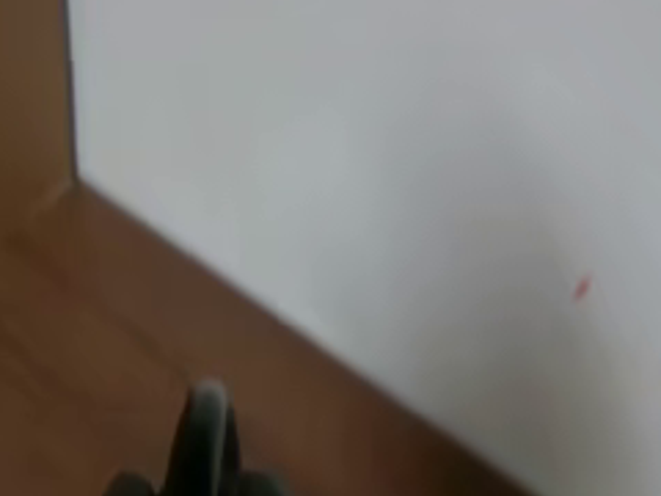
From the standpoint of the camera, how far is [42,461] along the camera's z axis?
0.515 meters

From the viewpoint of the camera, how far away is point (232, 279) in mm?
626

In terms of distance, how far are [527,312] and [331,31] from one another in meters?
0.175

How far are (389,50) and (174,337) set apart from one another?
0.254m

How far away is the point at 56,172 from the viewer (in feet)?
2.103

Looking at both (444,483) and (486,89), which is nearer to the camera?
(486,89)

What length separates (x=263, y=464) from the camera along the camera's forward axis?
53.9 centimetres

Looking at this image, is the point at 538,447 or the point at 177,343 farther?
the point at 177,343

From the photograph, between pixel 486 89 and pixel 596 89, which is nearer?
pixel 596 89

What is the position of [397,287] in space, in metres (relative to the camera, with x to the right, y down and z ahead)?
(0.037, 0.023, 0.530)

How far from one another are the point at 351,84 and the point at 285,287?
17.7 centimetres

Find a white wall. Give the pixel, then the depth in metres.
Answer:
(546, 122), 0.411 metres

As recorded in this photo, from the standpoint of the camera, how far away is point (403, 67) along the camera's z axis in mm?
437

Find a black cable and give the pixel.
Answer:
(207, 467)

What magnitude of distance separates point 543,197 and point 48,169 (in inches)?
14.24

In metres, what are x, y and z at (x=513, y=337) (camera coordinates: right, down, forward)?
(0.094, 0.047, 0.497)

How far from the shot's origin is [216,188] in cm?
57.7

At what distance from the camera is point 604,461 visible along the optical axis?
0.508 m

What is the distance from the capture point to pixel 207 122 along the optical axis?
546mm
